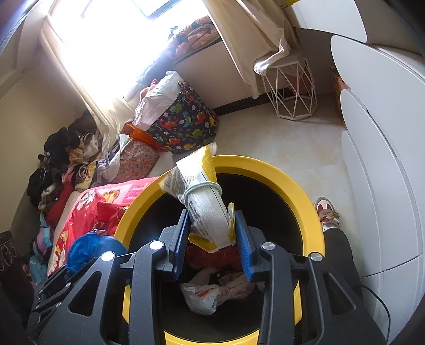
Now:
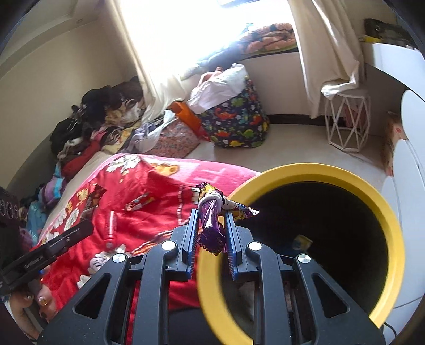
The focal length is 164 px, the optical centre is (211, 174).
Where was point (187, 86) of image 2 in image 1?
[133, 105]
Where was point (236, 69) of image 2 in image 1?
[168, 77]
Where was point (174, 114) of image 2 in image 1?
[128, 136]
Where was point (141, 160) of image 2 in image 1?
[96, 193]
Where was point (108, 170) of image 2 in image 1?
[78, 208]
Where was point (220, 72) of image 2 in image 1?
[155, 85]
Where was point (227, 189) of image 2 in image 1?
hidden
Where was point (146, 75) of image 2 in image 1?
[94, 106]
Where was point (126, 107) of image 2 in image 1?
[85, 143]
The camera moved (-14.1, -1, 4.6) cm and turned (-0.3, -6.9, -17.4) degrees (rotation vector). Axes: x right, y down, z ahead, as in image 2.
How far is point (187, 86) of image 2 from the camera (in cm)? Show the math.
In image 1: (133, 105)
Lens distortion: too large to triangulate
Depth ≈ 155.8 cm
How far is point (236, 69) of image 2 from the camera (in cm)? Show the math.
In image 1: (168, 77)
Lens distortion: too large to triangulate
Depth ≈ 97.6 cm
